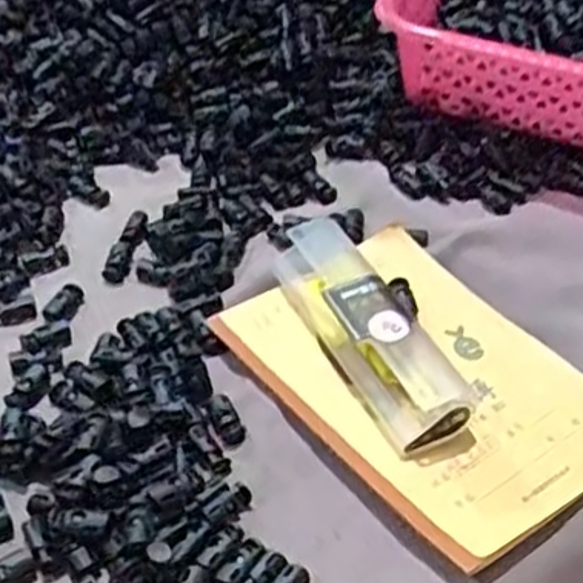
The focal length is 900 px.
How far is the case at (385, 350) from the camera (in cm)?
49.3
